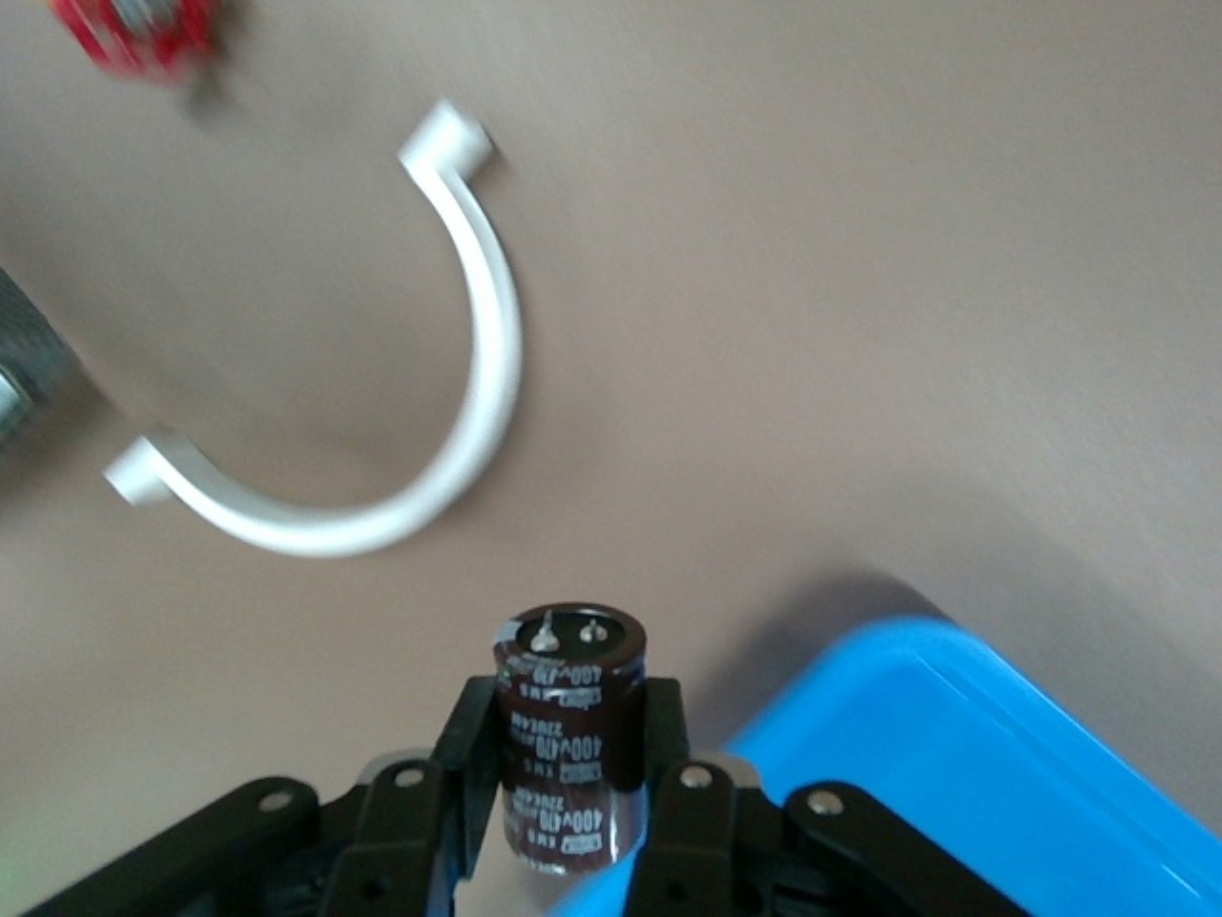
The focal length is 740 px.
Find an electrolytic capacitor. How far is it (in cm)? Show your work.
Pixel: (569, 736)
Opposite edges: (569, 604), (569, 874)
Size in pixels = 874 − 604 = 270 px
True size ≈ 5.2 cm
Distance from the camera = focal length × true size / size in pixels = 740 × 5.2 / 270 = 14.3 cm
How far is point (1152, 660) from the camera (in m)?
0.272
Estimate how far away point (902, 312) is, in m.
0.258
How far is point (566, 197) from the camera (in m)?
0.265
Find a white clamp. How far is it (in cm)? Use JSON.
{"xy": [497, 354], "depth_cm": 25.5}
